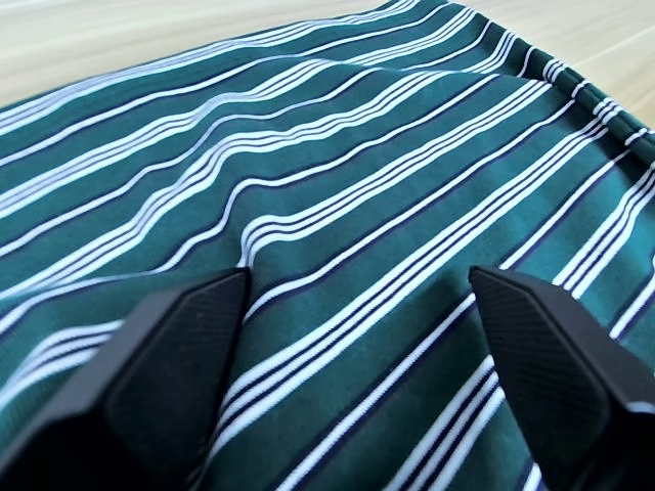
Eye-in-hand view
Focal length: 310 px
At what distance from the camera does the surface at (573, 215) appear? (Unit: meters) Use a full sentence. From the lens, the surface at (573, 215) is about 0.129m away.
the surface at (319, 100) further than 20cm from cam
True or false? false
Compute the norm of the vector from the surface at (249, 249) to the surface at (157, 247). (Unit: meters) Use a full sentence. The direct distance between the surface at (249, 249) and the surface at (157, 247) works out to 0.036m.
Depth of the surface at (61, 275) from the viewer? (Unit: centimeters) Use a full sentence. The distance between the lens and the surface at (61, 275) is 10.8cm.
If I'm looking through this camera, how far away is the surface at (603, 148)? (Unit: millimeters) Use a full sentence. The estimated depth of the surface at (603, 148) from the camera is 153mm.
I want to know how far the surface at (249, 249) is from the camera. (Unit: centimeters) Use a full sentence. The camera is separated from the surface at (249, 249) by 10.3cm.
